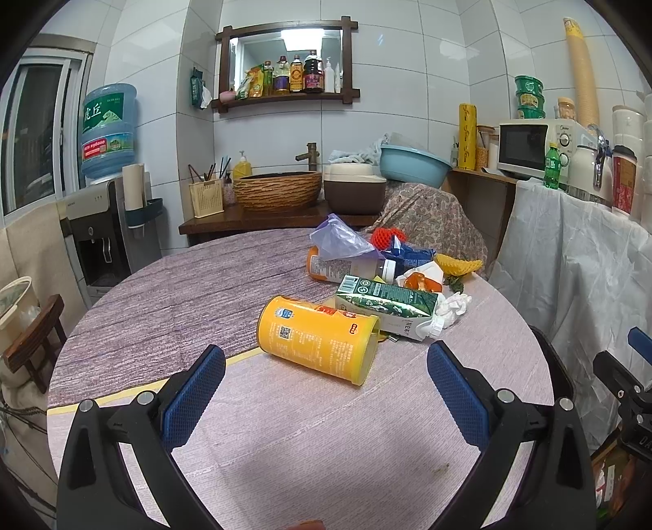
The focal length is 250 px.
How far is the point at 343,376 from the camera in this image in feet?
0.72

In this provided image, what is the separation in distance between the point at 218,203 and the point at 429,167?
3.006 feet

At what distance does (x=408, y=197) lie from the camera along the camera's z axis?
874mm

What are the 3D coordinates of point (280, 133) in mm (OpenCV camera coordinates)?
(-241, -732, 1147)

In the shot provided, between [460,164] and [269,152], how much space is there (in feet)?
3.28

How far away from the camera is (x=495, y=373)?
0.23 meters

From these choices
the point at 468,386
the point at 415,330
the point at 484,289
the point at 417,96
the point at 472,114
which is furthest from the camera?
the point at 417,96

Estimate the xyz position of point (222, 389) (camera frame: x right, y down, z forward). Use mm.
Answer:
(-108, 120, 225)

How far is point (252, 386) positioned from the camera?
0.23 m

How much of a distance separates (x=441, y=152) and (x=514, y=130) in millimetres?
531

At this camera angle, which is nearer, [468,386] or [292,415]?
[468,386]

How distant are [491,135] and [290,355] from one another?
1.31 metres

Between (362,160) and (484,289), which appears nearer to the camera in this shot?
(484,289)

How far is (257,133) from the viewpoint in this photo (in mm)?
1137

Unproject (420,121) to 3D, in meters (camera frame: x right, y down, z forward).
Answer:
(0.521, -0.845, 1.128)

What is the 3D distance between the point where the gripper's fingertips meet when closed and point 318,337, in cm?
9.5

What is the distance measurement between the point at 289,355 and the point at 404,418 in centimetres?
12.8

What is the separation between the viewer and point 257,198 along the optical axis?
2.962ft

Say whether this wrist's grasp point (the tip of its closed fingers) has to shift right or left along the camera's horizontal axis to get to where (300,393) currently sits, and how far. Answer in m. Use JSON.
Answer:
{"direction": "left", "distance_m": 0.025}

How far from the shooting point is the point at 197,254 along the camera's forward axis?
1.810 feet

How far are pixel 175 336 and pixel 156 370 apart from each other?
0.06 m

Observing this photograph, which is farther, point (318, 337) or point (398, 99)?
point (398, 99)

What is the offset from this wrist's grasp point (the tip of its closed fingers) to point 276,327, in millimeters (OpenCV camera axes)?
(-48, 17, 108)

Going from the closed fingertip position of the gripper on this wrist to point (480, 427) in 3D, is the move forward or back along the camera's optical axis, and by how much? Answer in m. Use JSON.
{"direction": "back", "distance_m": 0.074}

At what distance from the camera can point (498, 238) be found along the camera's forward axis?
3.362 feet

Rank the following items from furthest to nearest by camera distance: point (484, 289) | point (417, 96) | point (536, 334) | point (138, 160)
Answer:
point (417, 96) > point (138, 160) > point (536, 334) > point (484, 289)

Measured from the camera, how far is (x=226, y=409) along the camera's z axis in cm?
20.5
